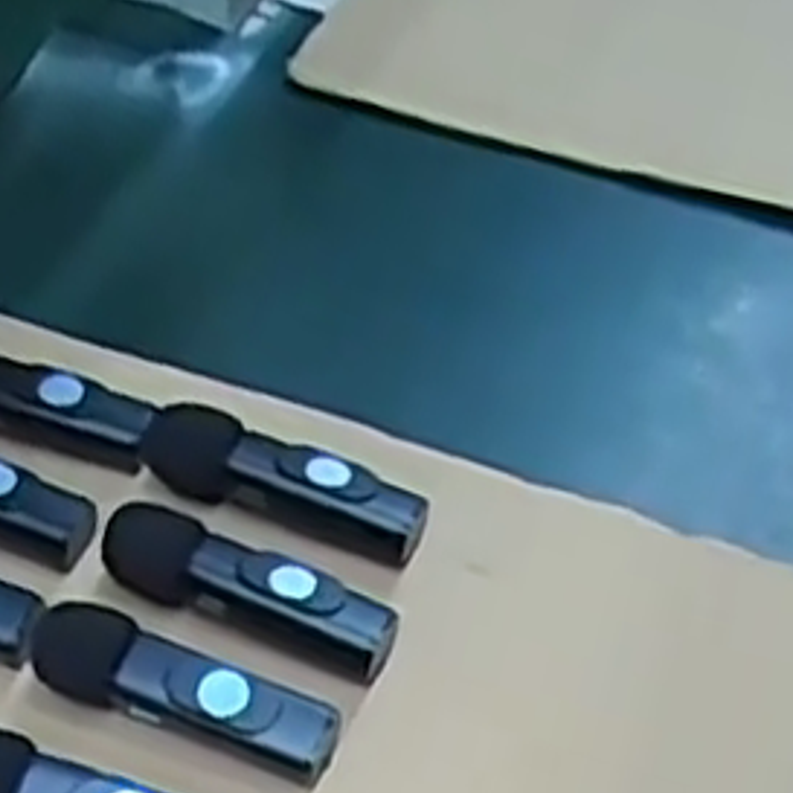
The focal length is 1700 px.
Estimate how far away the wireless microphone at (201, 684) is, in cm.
34.3
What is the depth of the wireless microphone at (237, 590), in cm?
35.7
